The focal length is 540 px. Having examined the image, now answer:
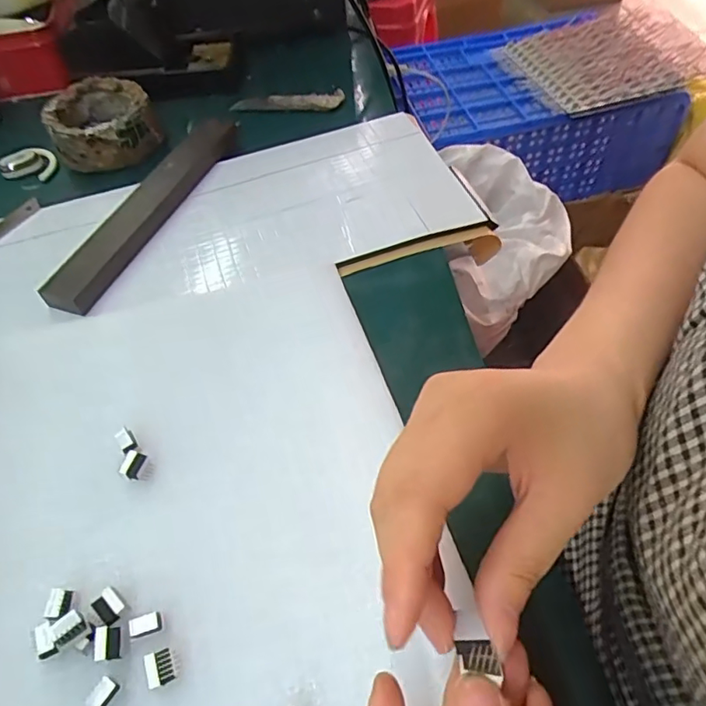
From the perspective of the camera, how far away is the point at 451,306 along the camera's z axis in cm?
34.5

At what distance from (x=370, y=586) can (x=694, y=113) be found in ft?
3.982

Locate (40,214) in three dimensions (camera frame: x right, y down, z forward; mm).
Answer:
(-237, -105, 411)

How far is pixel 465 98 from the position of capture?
42.89 inches

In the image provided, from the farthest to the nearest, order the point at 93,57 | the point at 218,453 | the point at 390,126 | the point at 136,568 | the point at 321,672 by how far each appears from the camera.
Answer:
the point at 93,57 > the point at 390,126 > the point at 218,453 > the point at 136,568 > the point at 321,672

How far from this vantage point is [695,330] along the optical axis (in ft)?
0.704

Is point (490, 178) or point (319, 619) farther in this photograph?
point (490, 178)

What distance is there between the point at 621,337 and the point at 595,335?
0.011 m

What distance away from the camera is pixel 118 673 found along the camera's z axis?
21.8cm

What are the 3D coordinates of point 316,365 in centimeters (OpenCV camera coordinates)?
(-2.1, 0.7, 31.3)

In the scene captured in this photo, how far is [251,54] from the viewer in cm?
52.9

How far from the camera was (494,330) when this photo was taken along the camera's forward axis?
0.750 m

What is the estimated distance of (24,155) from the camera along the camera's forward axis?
0.449 m

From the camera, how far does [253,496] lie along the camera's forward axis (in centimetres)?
26.5

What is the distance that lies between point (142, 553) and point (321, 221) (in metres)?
0.245

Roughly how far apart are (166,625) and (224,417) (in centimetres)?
10.4

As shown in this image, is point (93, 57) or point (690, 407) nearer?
point (690, 407)

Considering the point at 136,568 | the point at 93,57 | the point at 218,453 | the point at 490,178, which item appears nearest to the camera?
the point at 136,568

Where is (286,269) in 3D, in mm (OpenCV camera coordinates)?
(-44, -55, 358)

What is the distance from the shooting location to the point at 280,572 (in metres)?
0.242

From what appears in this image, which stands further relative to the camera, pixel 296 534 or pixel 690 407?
pixel 296 534

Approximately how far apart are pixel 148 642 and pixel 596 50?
1.276 metres

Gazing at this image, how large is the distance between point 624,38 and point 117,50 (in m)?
1.052
